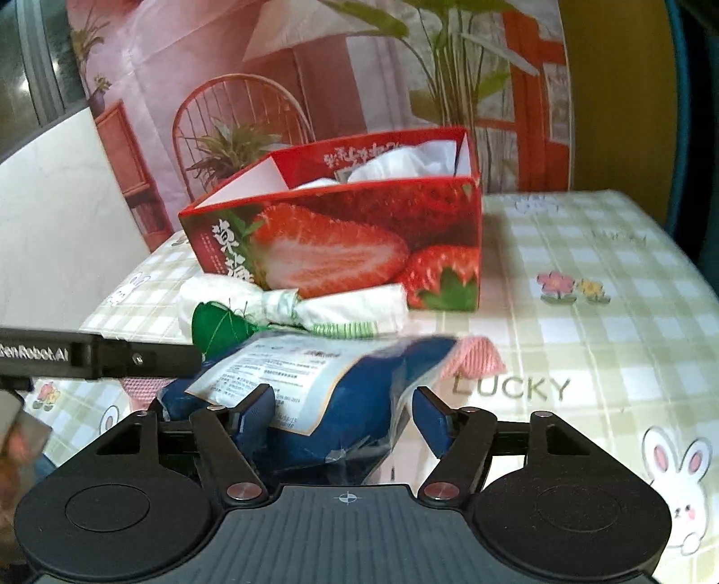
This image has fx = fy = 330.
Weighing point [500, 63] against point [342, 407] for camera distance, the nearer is point [342, 407].
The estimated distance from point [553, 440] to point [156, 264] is 26 in.
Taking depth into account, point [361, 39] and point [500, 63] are 10 in apart.
